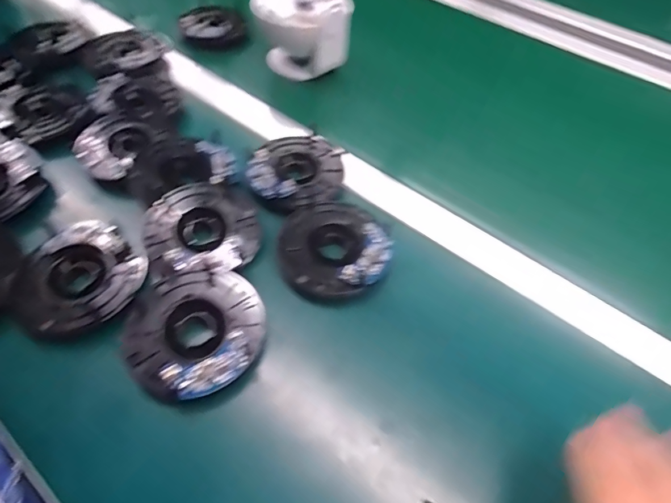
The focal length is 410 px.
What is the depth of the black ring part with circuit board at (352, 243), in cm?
37.2
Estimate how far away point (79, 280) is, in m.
0.334
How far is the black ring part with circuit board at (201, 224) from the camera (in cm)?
37.3
